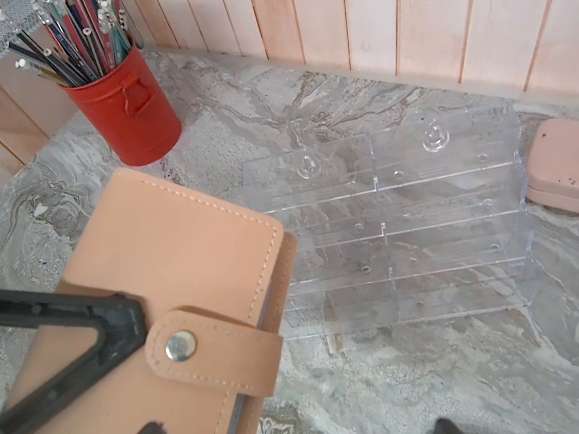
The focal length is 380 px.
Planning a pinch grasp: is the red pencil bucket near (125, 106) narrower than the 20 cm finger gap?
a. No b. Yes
b
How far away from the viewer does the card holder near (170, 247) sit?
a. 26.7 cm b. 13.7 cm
b
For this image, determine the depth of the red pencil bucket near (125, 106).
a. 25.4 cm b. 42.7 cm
b
